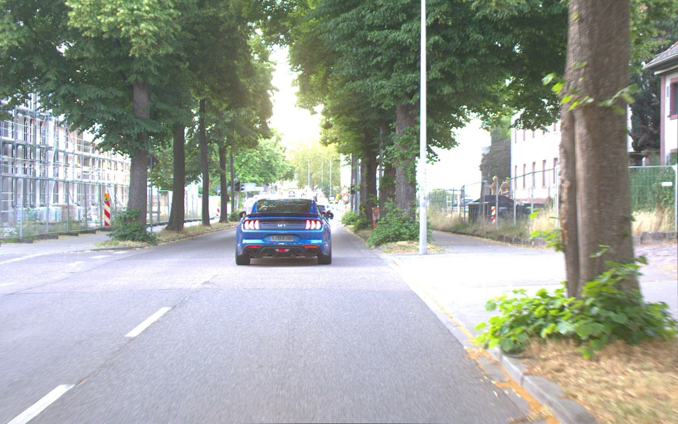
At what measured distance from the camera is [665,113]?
54.3 m

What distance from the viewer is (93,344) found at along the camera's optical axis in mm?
11560

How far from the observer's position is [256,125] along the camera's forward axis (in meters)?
75.5

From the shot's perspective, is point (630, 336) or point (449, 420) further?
point (630, 336)

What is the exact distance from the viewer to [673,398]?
7.94 meters

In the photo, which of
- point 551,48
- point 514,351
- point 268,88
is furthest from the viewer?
point 268,88

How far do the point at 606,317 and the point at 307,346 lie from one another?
3.16 m

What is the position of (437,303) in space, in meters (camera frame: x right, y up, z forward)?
(1.34, -1.26, 16.08)

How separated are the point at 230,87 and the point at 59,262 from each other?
97.5ft

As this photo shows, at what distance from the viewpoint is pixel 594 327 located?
31.0ft

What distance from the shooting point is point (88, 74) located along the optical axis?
39344 millimetres

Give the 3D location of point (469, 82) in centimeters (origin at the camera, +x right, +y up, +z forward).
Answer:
(363, 341, 3324)

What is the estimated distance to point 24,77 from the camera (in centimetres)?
3831

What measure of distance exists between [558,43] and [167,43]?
11752 mm

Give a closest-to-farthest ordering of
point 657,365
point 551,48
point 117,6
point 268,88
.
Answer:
point 657,365
point 117,6
point 551,48
point 268,88

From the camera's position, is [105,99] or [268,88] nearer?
[105,99]

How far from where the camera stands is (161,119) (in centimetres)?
3907

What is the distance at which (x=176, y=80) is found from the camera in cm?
4182

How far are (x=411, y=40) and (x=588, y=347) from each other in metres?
23.8

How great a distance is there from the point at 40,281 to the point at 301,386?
494 inches

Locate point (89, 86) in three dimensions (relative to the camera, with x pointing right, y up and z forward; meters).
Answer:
(-7.75, 3.77, 38.01)

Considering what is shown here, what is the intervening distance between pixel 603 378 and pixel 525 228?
29.7 m

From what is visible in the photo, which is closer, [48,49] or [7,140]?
[48,49]
